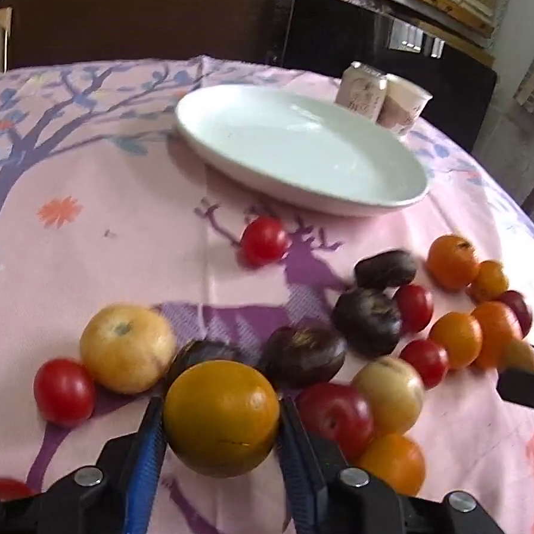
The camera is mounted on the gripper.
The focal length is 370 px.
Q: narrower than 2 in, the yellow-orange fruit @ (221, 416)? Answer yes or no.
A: yes
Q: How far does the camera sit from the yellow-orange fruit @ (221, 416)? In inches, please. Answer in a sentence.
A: Seen from the camera, the yellow-orange fruit @ (221, 416) lies at a depth of 4.0 in.
